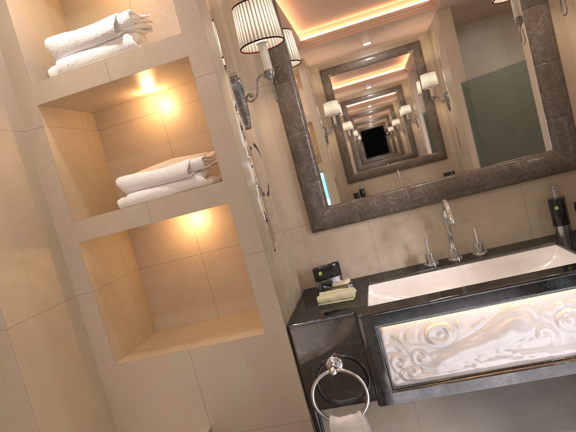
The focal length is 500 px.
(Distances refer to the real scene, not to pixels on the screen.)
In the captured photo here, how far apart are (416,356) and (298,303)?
0.54 m

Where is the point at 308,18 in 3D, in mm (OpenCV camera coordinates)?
(86, -828, 2110)

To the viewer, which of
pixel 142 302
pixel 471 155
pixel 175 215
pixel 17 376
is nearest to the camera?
pixel 17 376

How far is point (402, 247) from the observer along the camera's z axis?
218 cm

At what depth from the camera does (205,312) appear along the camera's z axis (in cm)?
224

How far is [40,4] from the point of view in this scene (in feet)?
6.62

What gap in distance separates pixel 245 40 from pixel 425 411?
1.70m

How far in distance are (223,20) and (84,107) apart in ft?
2.19

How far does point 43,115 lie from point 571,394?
2.35m

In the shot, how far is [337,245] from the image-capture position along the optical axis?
7.30 feet

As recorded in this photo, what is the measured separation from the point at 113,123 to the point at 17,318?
3.11 ft

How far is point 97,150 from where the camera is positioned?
2169 mm

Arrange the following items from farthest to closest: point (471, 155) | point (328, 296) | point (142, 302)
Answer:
point (142, 302) > point (471, 155) > point (328, 296)

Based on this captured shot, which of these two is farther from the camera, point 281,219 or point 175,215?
point 281,219

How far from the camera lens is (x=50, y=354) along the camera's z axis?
170 centimetres

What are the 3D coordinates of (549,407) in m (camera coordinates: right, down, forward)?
(1.09, 0.79, 2.08)

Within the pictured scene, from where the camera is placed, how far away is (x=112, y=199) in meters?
2.20

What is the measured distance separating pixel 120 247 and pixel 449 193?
1.41 meters

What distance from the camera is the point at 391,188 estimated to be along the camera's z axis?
2140 mm

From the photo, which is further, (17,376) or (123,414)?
(123,414)

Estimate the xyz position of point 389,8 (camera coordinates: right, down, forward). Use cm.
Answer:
(41, -85, 205)

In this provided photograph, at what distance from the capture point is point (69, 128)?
200 centimetres

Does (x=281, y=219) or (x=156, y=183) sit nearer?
(x=156, y=183)
